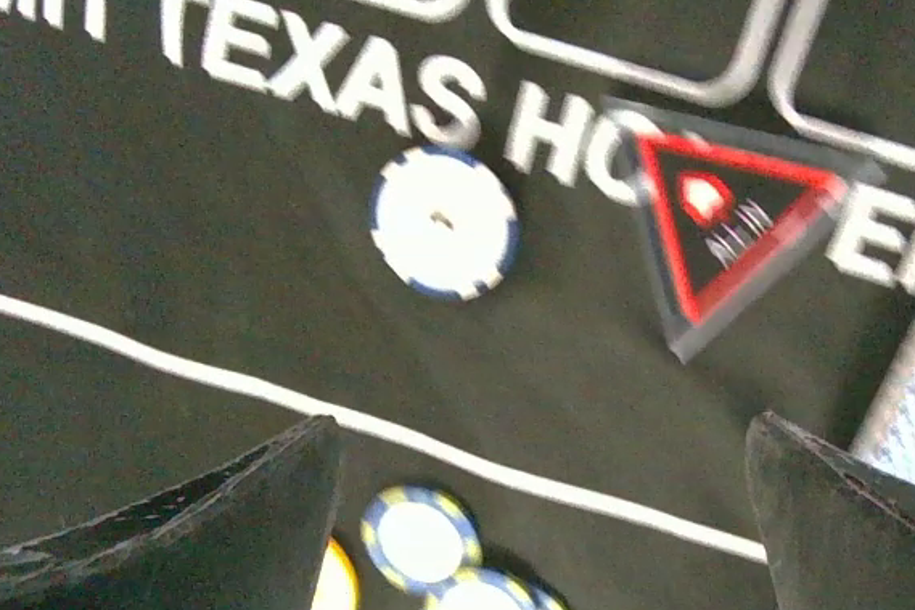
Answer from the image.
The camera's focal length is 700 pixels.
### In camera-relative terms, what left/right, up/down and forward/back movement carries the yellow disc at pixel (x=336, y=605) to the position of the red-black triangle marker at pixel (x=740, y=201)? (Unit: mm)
Right: 126 millimetres / up: 130 millimetres / back: 63 millimetres.

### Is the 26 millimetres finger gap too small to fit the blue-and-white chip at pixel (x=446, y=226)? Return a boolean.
True

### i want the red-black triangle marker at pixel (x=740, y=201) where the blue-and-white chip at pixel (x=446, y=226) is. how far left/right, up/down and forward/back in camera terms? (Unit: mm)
Left: 79 millimetres / down: 4 millimetres / forward: 12 millimetres.

